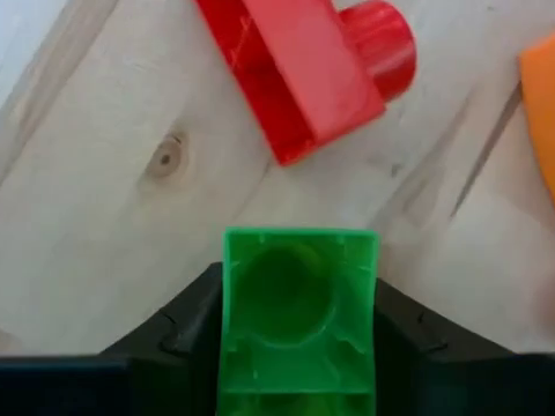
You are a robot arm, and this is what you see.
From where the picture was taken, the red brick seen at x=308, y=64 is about 7.7 cm away.
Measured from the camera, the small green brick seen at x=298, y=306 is 8.1 cm away.
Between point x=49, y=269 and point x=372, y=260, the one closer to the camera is point x=372, y=260.
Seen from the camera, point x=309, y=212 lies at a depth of 11.1 cm.
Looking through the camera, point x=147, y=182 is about 10.4 cm away.
